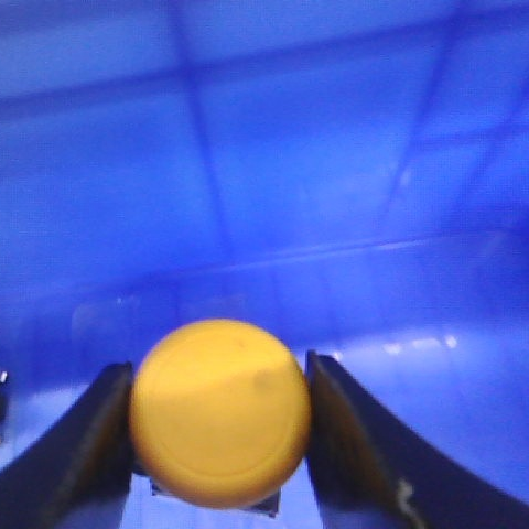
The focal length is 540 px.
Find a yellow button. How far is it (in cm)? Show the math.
Position in the image: (220, 405)
Edges: (220, 320), (220, 507)
Span in pixels = 507 − 320 = 187 px
Actual span ≈ 3.2 cm
Distance = focal length × actual span ÷ span in pixels = 540 × 3.2 ÷ 187 = 9.2 cm
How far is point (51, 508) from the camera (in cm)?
6.6
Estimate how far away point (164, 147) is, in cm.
15.5
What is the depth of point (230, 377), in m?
0.097
